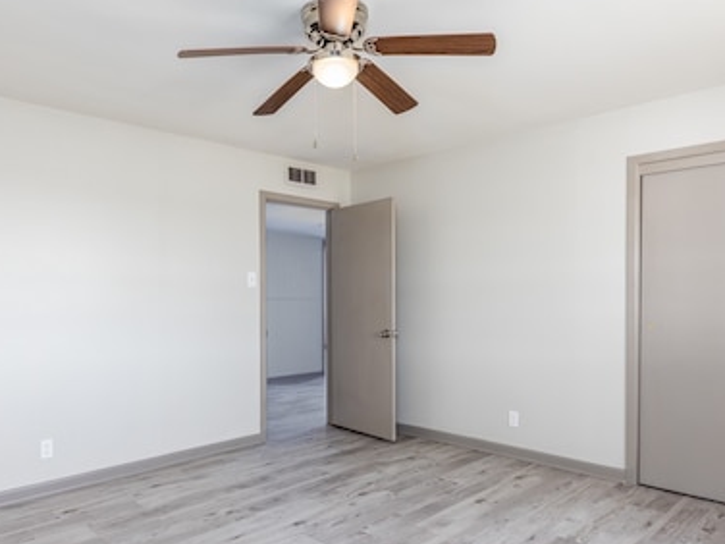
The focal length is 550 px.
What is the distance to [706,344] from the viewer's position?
3.50 meters

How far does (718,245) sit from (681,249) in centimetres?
19

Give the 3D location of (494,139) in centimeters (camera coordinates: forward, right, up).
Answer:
(447, 102, 102)

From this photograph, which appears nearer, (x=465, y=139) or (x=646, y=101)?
(x=646, y=101)

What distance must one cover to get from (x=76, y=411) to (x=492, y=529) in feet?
8.96

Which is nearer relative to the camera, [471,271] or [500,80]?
[500,80]

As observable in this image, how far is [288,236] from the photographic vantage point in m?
8.95

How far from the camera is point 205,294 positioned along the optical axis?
4.30m

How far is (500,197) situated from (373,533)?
2.72 meters

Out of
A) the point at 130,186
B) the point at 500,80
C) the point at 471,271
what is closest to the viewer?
the point at 500,80

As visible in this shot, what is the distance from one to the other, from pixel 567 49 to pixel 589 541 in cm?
251

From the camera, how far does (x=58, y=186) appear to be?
3.54 meters

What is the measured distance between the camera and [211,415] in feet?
13.9

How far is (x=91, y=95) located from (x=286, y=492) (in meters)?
2.77

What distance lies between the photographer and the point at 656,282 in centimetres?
369

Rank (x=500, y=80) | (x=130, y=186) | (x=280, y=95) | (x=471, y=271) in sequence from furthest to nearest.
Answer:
1. (x=471, y=271)
2. (x=130, y=186)
3. (x=500, y=80)
4. (x=280, y=95)

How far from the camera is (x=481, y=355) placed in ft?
14.7

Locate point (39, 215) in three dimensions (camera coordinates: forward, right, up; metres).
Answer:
(3.43, -2.08, 0.36)

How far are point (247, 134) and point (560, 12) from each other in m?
2.36

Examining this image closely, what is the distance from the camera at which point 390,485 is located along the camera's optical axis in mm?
3598

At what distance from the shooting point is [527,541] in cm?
279

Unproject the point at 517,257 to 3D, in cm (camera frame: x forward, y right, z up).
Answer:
(431, 117, 9)

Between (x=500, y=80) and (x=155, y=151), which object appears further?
(x=155, y=151)
